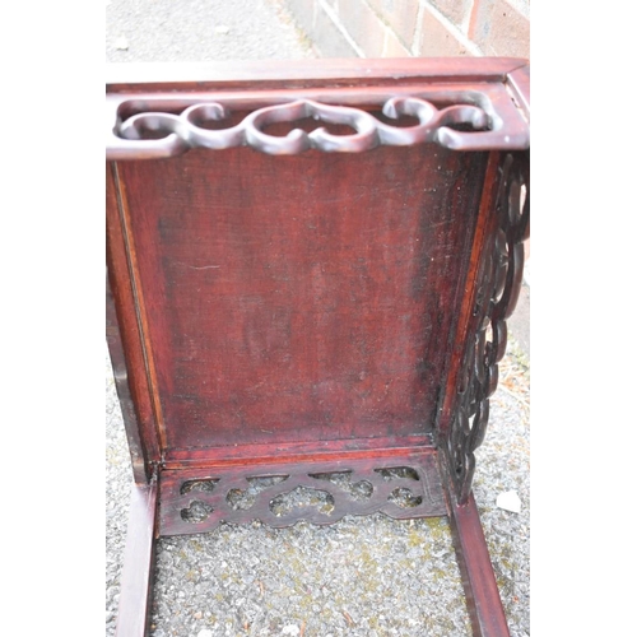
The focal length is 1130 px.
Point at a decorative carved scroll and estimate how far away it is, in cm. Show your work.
Pixel: (298, 138)
Edges: (115, 130), (489, 122)
Apparent size = √((489 - 115)² + (130 - 122)²) = 374 px
True size ≈ 29.0 cm
Depth = focal length × true size / apparent size = 1130 × 29.0 / 374 = 87.6 cm
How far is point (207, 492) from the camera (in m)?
1.182
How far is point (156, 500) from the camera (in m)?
1.166
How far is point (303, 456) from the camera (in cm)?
120.9
